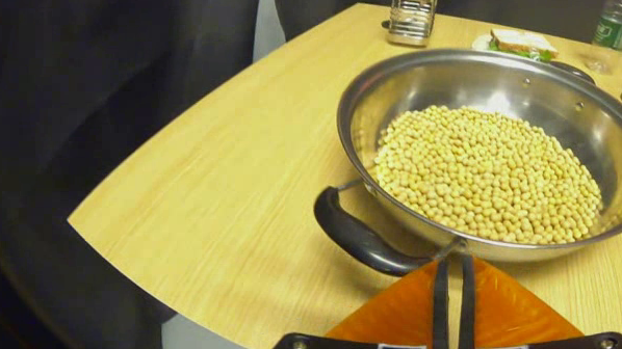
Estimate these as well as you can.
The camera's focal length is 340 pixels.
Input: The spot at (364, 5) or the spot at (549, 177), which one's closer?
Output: spot at (549, 177)
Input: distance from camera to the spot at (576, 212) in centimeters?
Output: 20.2
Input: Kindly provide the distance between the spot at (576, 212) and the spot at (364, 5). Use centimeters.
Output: 79.2
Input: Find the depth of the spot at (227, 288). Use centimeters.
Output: 23.2
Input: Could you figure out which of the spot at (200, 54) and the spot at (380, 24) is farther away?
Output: spot at (200, 54)
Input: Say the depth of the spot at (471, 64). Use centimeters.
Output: 30.6
